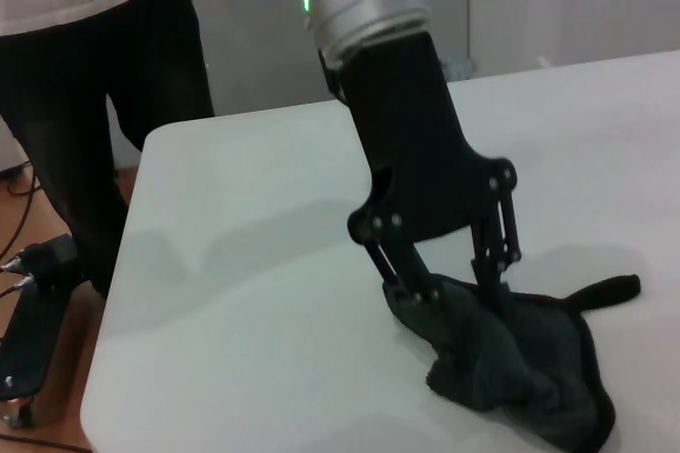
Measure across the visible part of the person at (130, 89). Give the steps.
True size: about 37.9 cm
Edge pixels: (24, 149), (202, 50)
Size in pixels = sqrt((202 - 24)^2 + (149 - 50)^2) = 204 px
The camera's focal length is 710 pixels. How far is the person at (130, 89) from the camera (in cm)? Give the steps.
Distance = focal length * true size / size in pixels = 710 * 37.9 / 204 = 131.9 cm
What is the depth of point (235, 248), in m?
0.51
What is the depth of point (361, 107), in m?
0.33
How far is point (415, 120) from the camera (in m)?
0.32
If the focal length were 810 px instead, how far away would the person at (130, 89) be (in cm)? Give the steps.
Distance = focal length * true size / size in pixels = 810 * 37.9 / 204 = 150.5 cm
